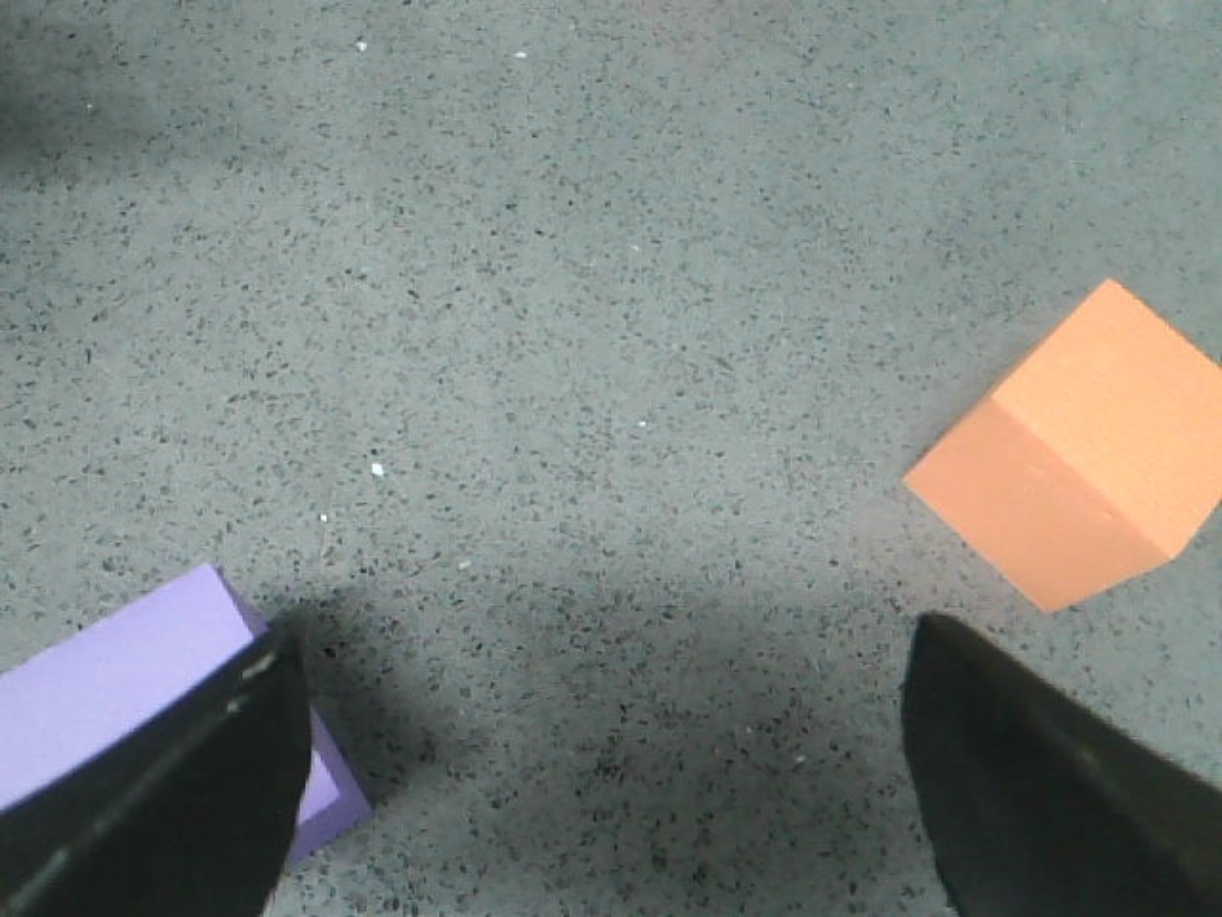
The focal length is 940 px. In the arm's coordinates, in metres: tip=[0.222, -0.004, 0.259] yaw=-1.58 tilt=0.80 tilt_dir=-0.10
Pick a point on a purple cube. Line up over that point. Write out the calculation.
Purple cube: pixel (115, 709)
Going straight down, the gripper lands at: (578, 794)
Gap right in the picture ≈ -0.097 m
Gap up in the picture ≈ 0.012 m
Picture right, in the arm's axes = (cos(yaw), sin(yaw)) = (cos(-1.58), sin(-1.58)) = (-0.009, -1.000)
Picture up, in the arm's axes = (-sin(yaw), cos(yaw)) = (1.000, -0.009)
Move = gap right * picture right + gap up * picture up = -0.097 * (-0.009, -1.000) + 0.012 * (1.000, -0.009) = (0.013, 0.097) m
New position = tip + move = (0.222, -0.004) + (0.013, 0.097) = (0.235, 0.093) m
Distance to move = sqrt(0.013^2 + 0.097^2) = 0.098 m
Lined up before moving (within 0.02 m)? 0.098 >= 0.02, so no
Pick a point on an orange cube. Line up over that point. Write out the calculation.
Orange cube: pixel (1079, 449)
Going straight down, the gripper lands at: (578, 794)
Gap right in the picture ≈ 0.128 m
Gap up in the picture ≈ 0.079 m
Picture right, in the arm's axes = (cos(yaw), sin(yaw)) = (cos(-1.58), sin(-1.58)) = (-0.009, -1.000)
Picture up, in the arm's axes = (-sin(yaw), cos(yaw)) = (1.000, -0.009)
Move = gap right * picture right + gap up * picture up = 0.128 * (-0.009, -1.000) + 0.079 * (1.000, -0.009) = (0.078, -0.129) m
New position = tip + move = (0.222, -0.004) + (0.078, -0.129) = (0.300, -0.133) m
Distance to move = sqrt(0.078^2 + (-0.129)^2) = 0.151 m
Lined up before moving (within 0.02 m)? 0.151 >= 0.02, so no
